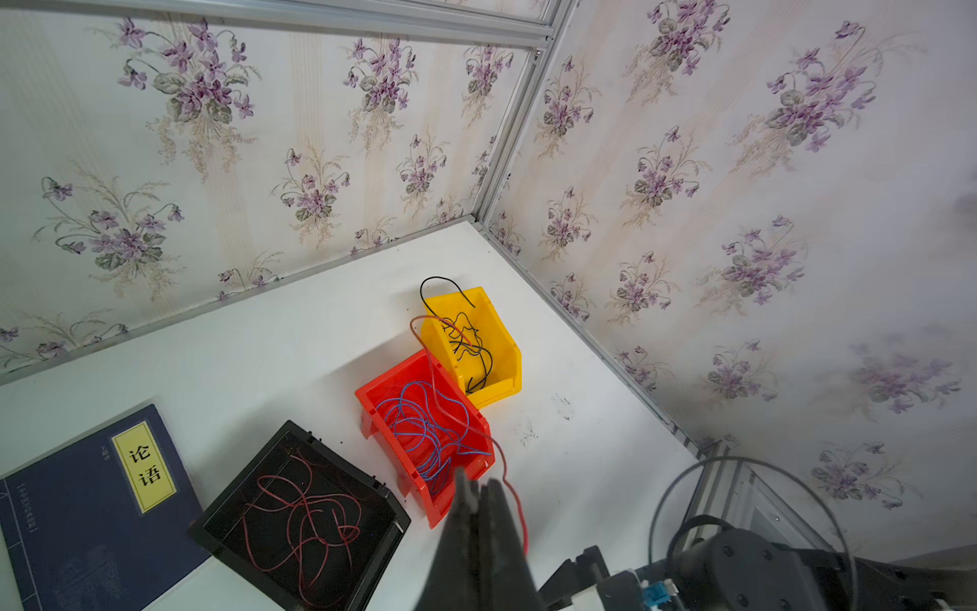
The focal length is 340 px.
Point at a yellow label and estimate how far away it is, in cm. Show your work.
Position in the image: (147, 472)
Opposite edges: (128, 429), (160, 502)
Size in pixels = sqrt((160 - 128)^2 + (502 - 429)^2) = 80 px
Actual size: about 8.9 cm
Depth = focal length * actual size / size in pixels = 340 * 8.9 / 80 = 37.8 cm
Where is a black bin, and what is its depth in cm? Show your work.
Position in the image: (347, 582)
Opposite edges: (238, 475), (378, 580)
Size in pixels = sqrt((378 - 238)^2 + (580 - 475)^2) = 175 px
Actual size: about 18.1 cm
Depth = focal length * actual size / size in pixels = 340 * 18.1 / 175 = 35.2 cm
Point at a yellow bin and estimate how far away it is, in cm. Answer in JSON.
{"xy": [466, 312], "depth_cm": 62.3}
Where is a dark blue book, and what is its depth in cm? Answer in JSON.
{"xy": [99, 507], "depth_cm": 35.0}
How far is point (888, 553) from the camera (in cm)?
59.2
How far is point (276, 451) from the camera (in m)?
0.383
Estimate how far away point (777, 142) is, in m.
0.519
